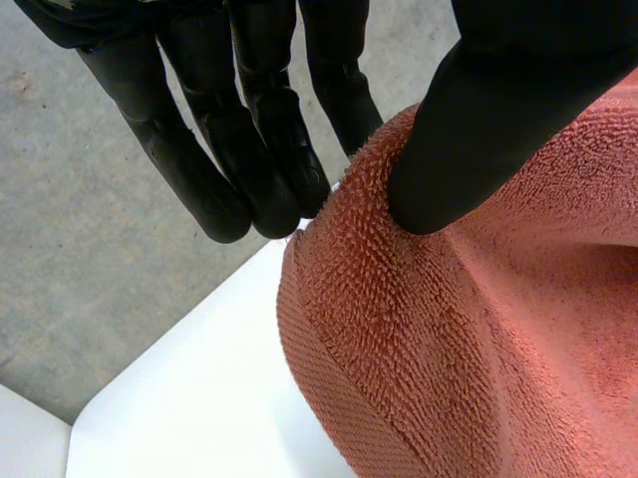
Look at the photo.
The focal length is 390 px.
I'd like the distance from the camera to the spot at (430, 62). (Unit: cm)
82.0 cm.
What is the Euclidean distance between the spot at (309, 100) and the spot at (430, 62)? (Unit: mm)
298 mm.
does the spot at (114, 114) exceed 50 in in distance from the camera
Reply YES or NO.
NO.
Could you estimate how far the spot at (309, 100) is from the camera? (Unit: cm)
71.5 cm.
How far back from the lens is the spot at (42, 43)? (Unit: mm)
501 mm.
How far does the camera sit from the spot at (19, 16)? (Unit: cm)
48.0 cm.
